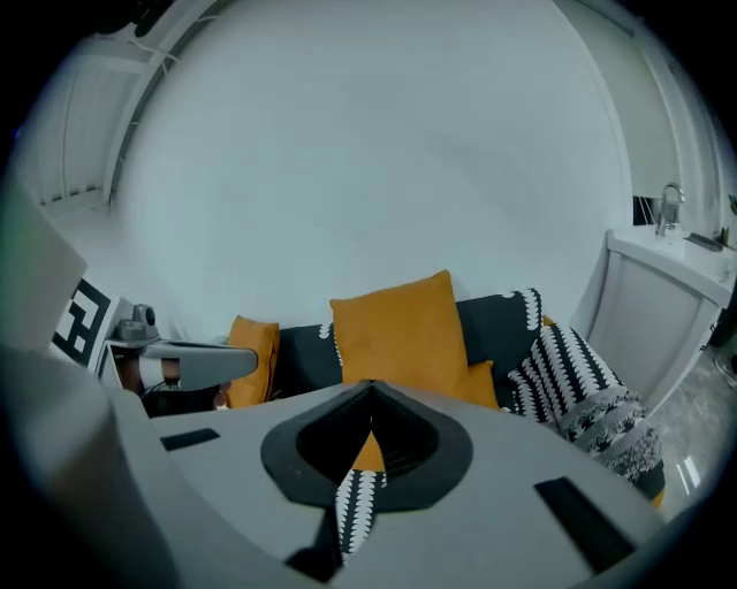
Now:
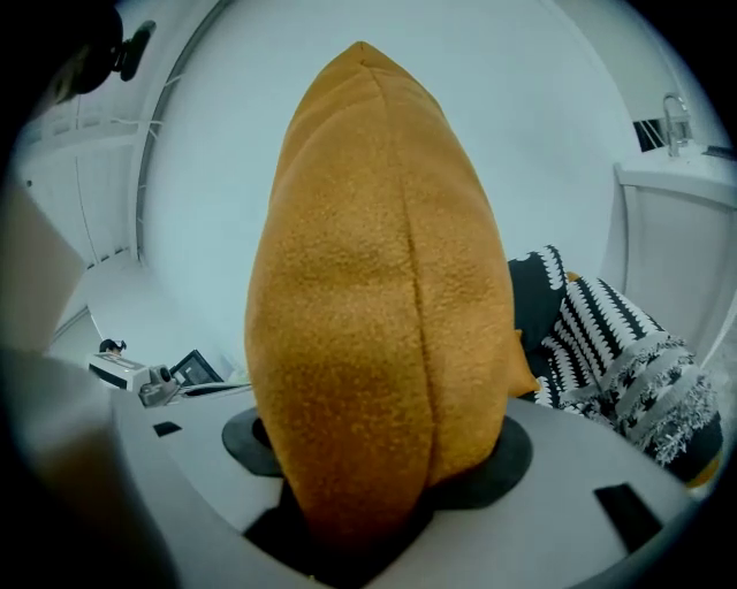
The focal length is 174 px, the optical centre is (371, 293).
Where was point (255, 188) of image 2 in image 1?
[252, 150]
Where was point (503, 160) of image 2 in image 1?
[517, 200]
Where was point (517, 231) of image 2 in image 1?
[509, 269]
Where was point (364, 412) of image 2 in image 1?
out of view
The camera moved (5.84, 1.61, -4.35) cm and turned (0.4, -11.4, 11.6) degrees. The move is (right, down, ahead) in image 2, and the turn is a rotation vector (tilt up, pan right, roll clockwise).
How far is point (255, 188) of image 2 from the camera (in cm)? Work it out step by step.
In image 1: (252, 150)
Lens distortion: too large to triangulate
Estimated depth ≈ 57.5 cm
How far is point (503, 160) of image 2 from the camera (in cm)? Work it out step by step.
In image 1: (517, 200)
Lens distortion: too large to triangulate
Estimated depth ≈ 34.3 cm
